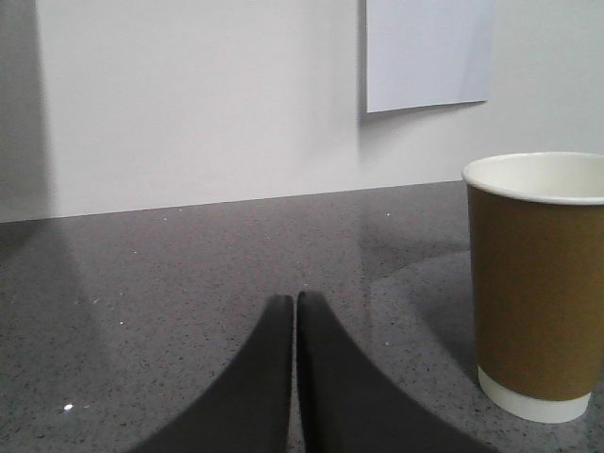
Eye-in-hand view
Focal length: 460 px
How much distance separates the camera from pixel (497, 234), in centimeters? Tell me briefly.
The camera sees pixel (497, 234) at a depth of 23.4 centimetres.
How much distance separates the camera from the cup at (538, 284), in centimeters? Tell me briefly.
The camera sees the cup at (538, 284) at a depth of 22.7 centimetres.
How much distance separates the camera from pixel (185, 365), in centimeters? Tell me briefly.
The camera sees pixel (185, 365) at a depth of 30.8 centimetres.
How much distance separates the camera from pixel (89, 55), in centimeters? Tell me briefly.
The camera sees pixel (89, 55) at a depth of 59.1 centimetres.
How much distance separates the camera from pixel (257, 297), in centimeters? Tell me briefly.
The camera sees pixel (257, 297) at a depth of 38.6 centimetres.
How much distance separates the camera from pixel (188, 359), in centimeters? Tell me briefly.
The camera sees pixel (188, 359) at a depth of 31.4 centimetres.
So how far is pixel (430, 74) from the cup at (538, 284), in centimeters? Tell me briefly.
The distance of pixel (430, 74) from the cup at (538, 284) is about 44.8 centimetres.
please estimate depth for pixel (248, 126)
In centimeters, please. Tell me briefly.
Relative to the camera, pixel (248, 126) sits at a depth of 63.7 centimetres.
